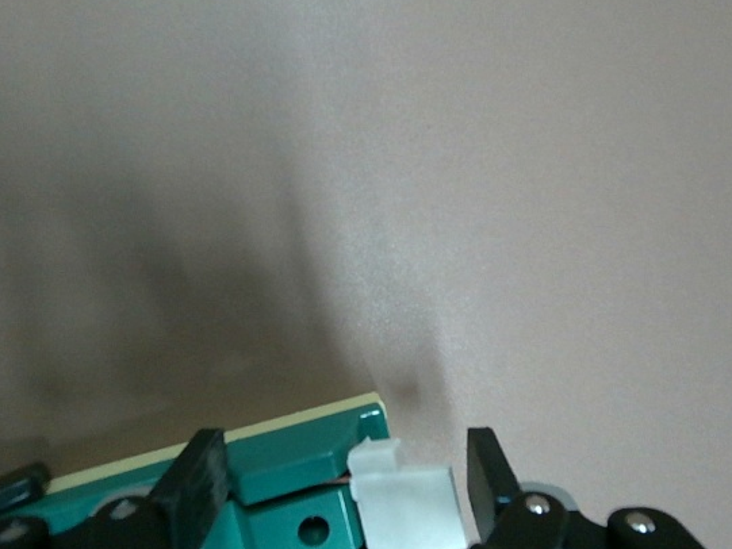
From the camera, how far is the spot at pixel x=283, y=226? No need to be exact. Write numbers in words.
Answer:
One hundred ninety millimetres.
Tell me how far into the scene the spot at pixel x=333, y=528 sits, measured from the camera. No need to be exact. Write numbers in words.
Answer:
One hundred forty-six millimetres.
Give me the depth of the spot at pixel x=506, y=503. No need to be exact. Write numbers in words.
Answer:
One hundred fifteen millimetres.
Estimate, in the real 3D scene, the distance from the spot at pixel x=107, y=211 to the spot at pixel x=283, y=226. No need to be exact. Write numbers in words.
Answer:
Sixty millimetres.
For this image, determine the depth of the spot at pixel x=98, y=494. No need to be exact. Write numbers in words.
Answer:
One hundred fifty-seven millimetres.
how far is the spot at pixel x=98, y=494 from the spot at pixel x=506, y=503 in real life
No need to be exact. Write numbers in words.
Answer:
One hundred nineteen millimetres.
